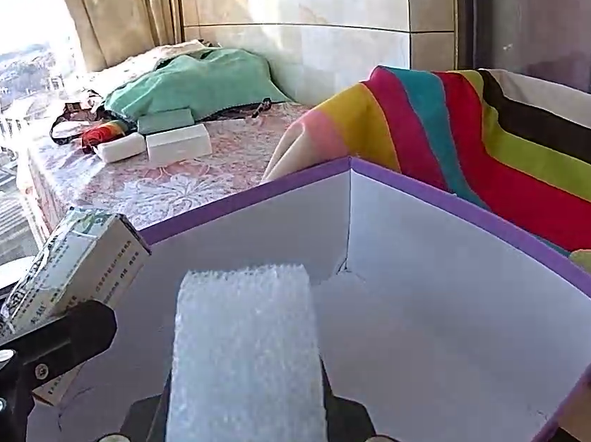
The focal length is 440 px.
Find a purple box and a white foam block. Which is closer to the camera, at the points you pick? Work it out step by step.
Purple box: at (589, 287), depth: about 18.4 cm
White foam block: at (246, 354), depth: about 9.2 cm
Comparison: 9.2 < 18.4
Answer: white foam block
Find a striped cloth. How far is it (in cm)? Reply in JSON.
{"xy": [560, 185], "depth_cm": 39.9}
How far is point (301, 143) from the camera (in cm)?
32.0
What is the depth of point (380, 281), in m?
0.351
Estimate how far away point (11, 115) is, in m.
1.030
